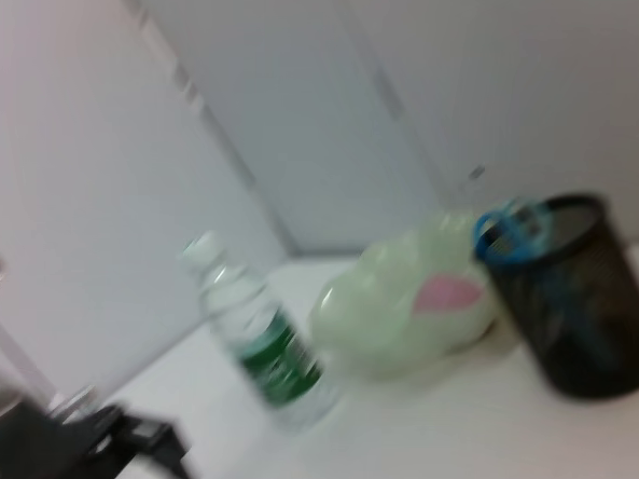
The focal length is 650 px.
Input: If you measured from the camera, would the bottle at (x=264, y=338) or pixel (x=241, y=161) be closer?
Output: The bottle at (x=264, y=338), by the look of it.
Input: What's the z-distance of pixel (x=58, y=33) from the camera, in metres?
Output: Its depth is about 0.878 metres.
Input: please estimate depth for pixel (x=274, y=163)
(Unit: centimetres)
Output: Maybe 89.8 centimetres.
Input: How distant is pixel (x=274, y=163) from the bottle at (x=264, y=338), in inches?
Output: My estimate is 16.9 inches.
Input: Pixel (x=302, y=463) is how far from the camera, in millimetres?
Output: I'd estimate 495 millimetres.
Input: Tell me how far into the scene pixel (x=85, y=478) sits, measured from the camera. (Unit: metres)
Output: Roughly 0.400 metres from the viewpoint.
